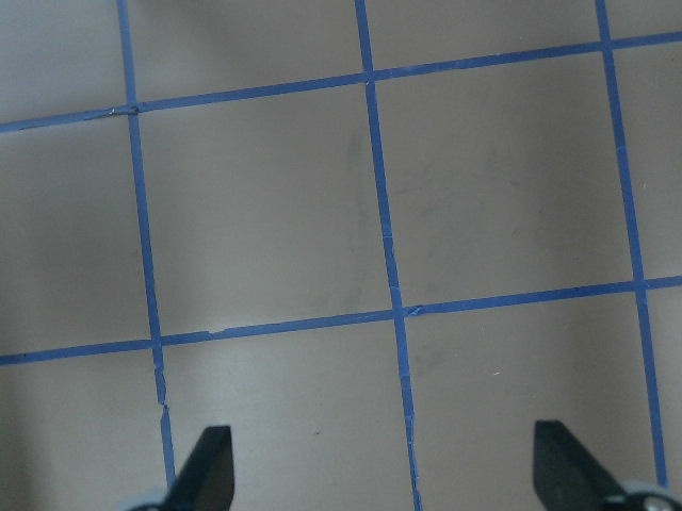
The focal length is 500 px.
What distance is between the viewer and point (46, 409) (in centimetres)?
49.9

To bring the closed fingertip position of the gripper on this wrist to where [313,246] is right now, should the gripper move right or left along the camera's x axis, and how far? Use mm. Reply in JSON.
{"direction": "left", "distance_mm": 41}

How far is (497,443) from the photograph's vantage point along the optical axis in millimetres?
480

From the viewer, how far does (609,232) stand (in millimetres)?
482

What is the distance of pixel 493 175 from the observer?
487mm

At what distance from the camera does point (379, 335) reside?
1.601 ft

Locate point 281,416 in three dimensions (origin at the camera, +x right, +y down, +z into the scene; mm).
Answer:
(-60, 158, 490)

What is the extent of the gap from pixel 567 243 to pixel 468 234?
0.096m

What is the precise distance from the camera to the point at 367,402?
48.7 centimetres

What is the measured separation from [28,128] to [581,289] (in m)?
0.580

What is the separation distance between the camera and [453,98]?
0.490 metres

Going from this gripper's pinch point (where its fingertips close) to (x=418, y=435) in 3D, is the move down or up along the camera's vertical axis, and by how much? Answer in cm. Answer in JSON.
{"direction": "down", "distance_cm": 11.7}

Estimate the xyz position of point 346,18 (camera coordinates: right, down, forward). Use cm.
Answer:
(0.4, -24.0, 49.7)

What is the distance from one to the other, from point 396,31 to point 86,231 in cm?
37.3

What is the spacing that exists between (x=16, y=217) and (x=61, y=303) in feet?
0.331

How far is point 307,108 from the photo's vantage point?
1.628 feet

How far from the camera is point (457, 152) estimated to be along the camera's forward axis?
48.9 centimetres

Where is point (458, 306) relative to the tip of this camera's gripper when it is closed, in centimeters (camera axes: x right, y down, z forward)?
(10.2, -1.0, 32.5)

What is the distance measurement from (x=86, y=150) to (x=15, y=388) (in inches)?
9.96

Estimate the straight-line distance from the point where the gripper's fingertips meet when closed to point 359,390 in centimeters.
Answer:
33.5

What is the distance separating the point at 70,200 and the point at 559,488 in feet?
1.694

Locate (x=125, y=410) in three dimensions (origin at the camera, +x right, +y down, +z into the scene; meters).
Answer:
(-0.218, 0.154, 0.496)
